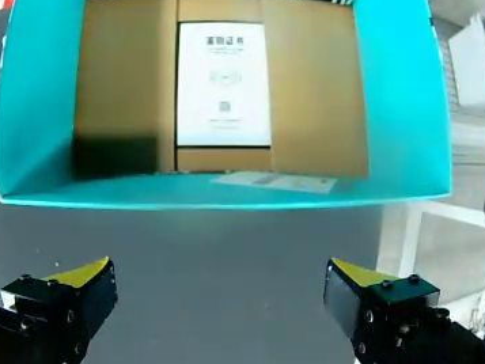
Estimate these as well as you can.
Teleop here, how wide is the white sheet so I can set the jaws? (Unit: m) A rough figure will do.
0.11 m
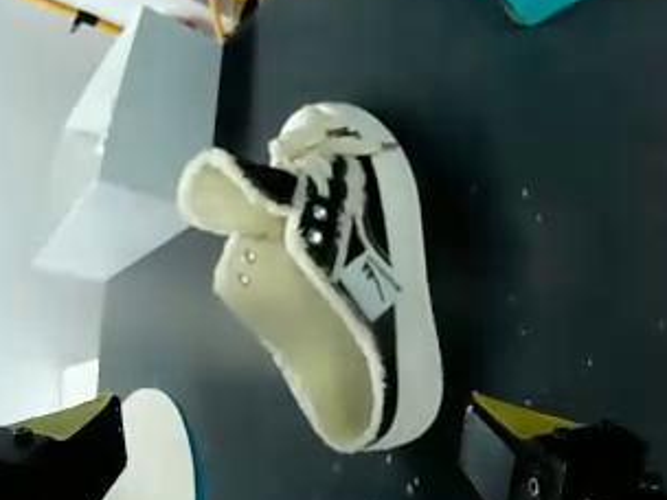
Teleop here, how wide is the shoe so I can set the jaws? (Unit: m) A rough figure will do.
0.13 m
